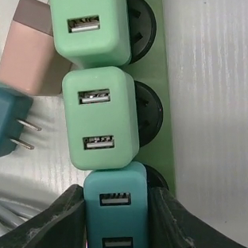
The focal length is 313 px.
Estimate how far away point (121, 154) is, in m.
0.123
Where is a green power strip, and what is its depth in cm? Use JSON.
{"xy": [161, 71], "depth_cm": 16.4}
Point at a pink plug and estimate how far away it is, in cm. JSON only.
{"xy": [32, 47], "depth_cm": 15.6}
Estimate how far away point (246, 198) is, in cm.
19.6
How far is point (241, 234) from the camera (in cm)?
20.0
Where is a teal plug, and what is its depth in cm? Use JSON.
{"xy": [116, 226], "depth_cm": 12.4}
